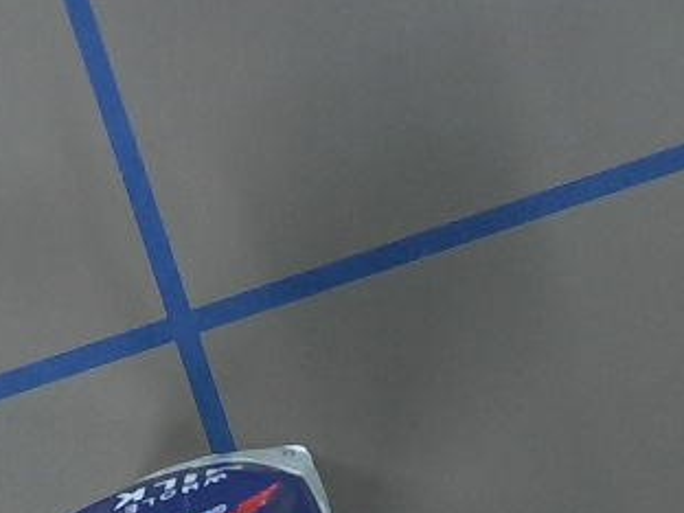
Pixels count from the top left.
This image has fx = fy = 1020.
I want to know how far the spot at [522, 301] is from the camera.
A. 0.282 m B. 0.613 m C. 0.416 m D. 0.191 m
C. 0.416 m
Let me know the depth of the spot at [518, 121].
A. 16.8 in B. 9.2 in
A. 16.8 in
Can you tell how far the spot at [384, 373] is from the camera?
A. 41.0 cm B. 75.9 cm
A. 41.0 cm
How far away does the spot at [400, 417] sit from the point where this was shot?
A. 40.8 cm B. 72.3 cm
A. 40.8 cm
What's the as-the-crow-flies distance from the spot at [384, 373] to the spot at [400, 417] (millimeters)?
19 mm
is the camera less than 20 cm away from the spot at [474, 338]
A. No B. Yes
A. No
